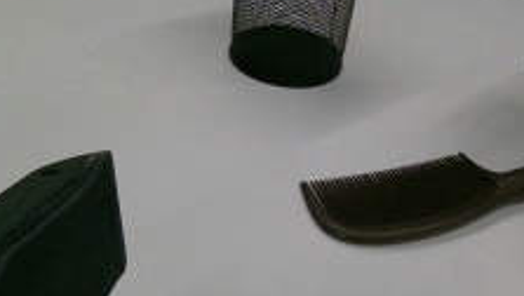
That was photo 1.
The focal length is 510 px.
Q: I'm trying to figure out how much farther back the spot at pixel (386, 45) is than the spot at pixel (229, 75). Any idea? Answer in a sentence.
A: Measured from the camera, the spot at pixel (386, 45) sits behind the spot at pixel (229, 75) by 2.5 in.
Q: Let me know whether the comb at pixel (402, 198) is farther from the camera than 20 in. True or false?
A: false
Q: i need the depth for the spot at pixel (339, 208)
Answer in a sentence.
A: The spot at pixel (339, 208) has a depth from the camera of 10.1 in.
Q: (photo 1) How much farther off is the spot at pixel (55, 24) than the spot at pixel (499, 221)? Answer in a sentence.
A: Along the optical axis, the spot at pixel (55, 24) is offset behind the spot at pixel (499, 221) by 5.0 in.
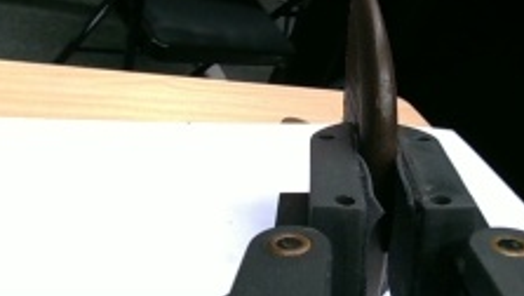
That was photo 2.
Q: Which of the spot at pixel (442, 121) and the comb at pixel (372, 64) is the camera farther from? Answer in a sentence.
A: Looking at the spot at pixel (442, 121) and the comb at pixel (372, 64), the one further back is the spot at pixel (442, 121).
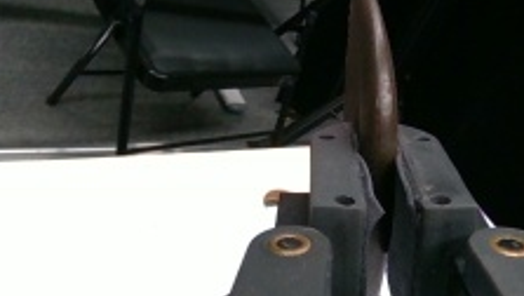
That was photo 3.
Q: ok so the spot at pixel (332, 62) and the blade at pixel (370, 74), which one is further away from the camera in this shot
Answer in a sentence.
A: Of the pair the spot at pixel (332, 62) and the blade at pixel (370, 74), the one farther out is the spot at pixel (332, 62).
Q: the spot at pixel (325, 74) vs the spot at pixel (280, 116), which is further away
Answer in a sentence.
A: As for the spot at pixel (325, 74) and the spot at pixel (280, 116), the farther away is the spot at pixel (325, 74).
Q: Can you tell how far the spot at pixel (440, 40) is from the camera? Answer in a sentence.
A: The distance from the camera to the spot at pixel (440, 40) is 56.1 in.
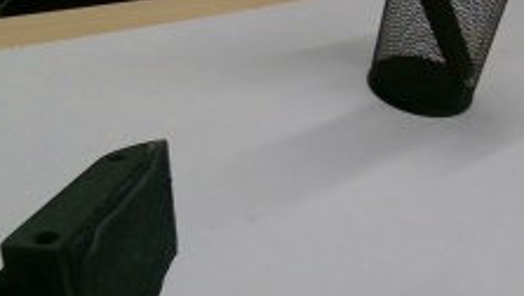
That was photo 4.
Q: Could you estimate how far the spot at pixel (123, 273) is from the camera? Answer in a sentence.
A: The picture puts the spot at pixel (123, 273) at a depth of 3.3 in.
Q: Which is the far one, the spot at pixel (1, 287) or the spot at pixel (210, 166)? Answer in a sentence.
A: Checking the spot at pixel (1, 287) against the spot at pixel (210, 166), the farther from the camera turns out to be the spot at pixel (210, 166).
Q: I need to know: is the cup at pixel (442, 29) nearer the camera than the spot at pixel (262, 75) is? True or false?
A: true
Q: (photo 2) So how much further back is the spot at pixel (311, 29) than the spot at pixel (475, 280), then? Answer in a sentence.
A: Seen from the camera, the spot at pixel (311, 29) lies further off than the spot at pixel (475, 280) by about 59.2 in.
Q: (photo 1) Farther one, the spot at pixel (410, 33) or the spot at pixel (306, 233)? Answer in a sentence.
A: Of the spot at pixel (410, 33) and the spot at pixel (306, 233), the more remote from the camera is the spot at pixel (410, 33).
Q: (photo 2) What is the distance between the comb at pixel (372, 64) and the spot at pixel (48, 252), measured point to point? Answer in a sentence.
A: Measured point to point, the comb at pixel (372, 64) and the spot at pixel (48, 252) are 10.4 in apart.
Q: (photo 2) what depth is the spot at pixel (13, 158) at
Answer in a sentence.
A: The distance between the lens and the spot at pixel (13, 158) is 13.9 in.
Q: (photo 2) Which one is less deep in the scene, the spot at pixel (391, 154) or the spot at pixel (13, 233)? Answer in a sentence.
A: Between the spot at pixel (13, 233) and the spot at pixel (391, 154), the nearer to the camera turns out to be the spot at pixel (391, 154).
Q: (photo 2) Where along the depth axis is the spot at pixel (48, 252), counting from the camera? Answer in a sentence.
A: The z-distance from the camera to the spot at pixel (48, 252) is 12.1 in.
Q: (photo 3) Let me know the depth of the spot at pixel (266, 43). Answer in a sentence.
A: The estimated depth of the spot at pixel (266, 43) from the camera is 47.0 in.
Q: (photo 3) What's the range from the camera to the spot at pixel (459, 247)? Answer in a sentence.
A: The estimated depth of the spot at pixel (459, 247) from the camera is 3.1 in.
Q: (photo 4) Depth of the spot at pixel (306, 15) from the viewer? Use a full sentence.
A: The camera's distance to the spot at pixel (306, 15) comes out to 19.1 in.
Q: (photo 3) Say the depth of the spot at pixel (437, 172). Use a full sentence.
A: The camera's distance to the spot at pixel (437, 172) comes out to 3.6 in.
